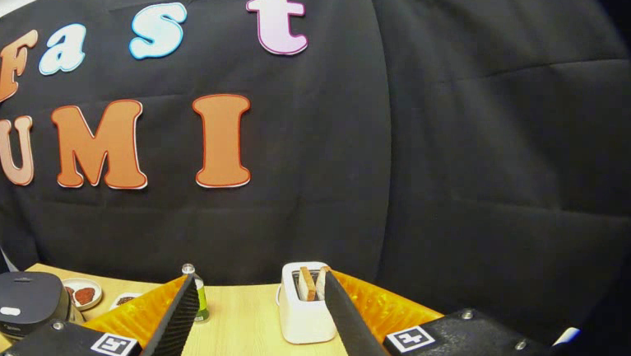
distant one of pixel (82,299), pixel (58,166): Pixel (58,166).
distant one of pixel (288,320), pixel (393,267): Pixel (393,267).
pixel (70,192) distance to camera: 24.0in.
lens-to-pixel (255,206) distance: 31.6in.
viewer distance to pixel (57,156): 22.4in.
